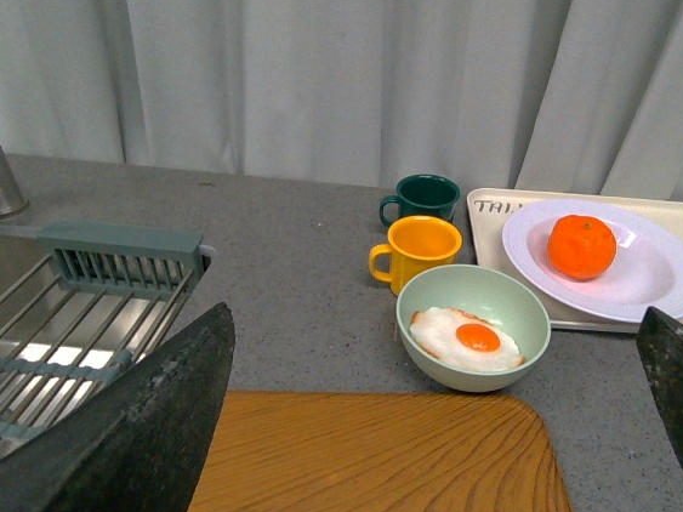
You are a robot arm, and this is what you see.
Question: The wooden board @ (289, 453), left or right of the fingertips, and how much? (in mm) Digits only. Positive means right.
Answer: -80

Question: Give me the depth of the wooden board @ (289, 453). (in mm) Digits only.
Answer: 351

Question: I want to point straight at the wooden board @ (289, 453). In my camera view, up or down?
Answer: down

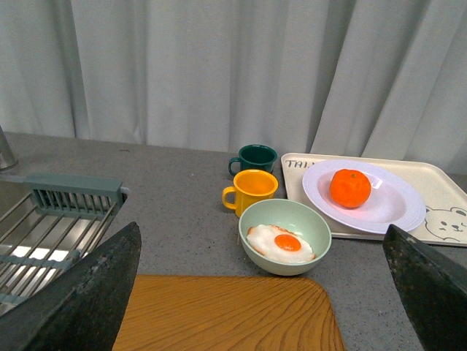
Question: The wooden board @ (176, 312), left or right of the fingertips, and how much? (in mm) Digits only. Use signs: + is right.
Answer: -78

Question: Give me the depth of the wooden board @ (176, 312). (in mm) Digits only.
Answer: 352

Question: I want to point straight at the wooden board @ (176, 312). In my camera view, up or down?
Answer: down

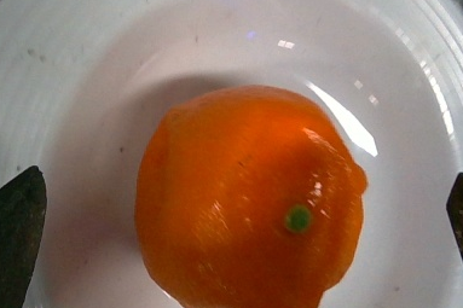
Question: The orange, left or right of the fingertips, and how much? (in mm) Digits only. Use signs: + is right.
Answer: 5

Question: Give me the depth of the orange. (in mm) Digits only.
Answer: 122

